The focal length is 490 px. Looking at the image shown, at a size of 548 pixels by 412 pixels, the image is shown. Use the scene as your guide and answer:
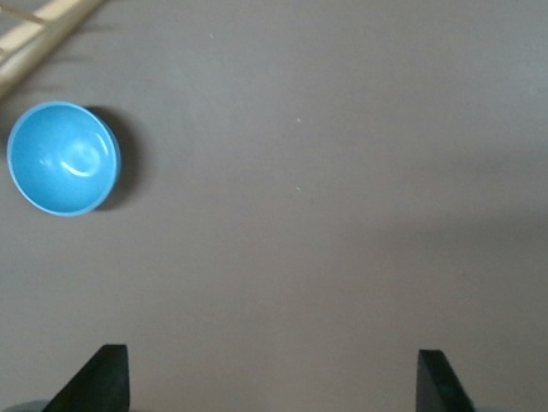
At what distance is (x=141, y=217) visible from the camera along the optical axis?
0.656 meters

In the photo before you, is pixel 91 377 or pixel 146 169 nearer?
pixel 91 377

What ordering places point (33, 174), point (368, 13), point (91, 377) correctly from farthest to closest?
point (33, 174) > point (368, 13) > point (91, 377)

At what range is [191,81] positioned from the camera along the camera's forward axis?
619 millimetres

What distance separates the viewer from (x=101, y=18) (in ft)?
2.037

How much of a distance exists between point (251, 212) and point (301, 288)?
0.391ft

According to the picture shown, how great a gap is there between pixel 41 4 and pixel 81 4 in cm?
6.9

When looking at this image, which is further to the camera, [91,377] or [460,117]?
[460,117]

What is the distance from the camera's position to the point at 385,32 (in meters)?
0.580

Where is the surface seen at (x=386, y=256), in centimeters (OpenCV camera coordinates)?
(14.5, 6.5, 62.3)

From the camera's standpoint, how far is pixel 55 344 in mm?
701

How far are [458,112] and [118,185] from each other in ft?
1.454

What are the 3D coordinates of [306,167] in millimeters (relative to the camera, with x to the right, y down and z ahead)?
(42, -48, 618)

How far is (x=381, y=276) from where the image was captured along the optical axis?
628 millimetres

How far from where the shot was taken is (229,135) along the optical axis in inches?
24.57

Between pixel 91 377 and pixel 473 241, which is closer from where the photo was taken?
pixel 91 377

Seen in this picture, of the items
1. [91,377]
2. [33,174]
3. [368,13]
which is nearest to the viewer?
[91,377]

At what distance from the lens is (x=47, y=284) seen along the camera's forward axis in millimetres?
688

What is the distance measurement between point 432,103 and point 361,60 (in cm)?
10.2

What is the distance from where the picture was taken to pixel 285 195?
627 millimetres

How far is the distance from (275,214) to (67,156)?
0.900 feet

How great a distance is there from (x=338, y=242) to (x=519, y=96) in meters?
0.285

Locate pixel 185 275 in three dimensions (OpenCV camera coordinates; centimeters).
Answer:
(-11.6, 9.2, 66.1)
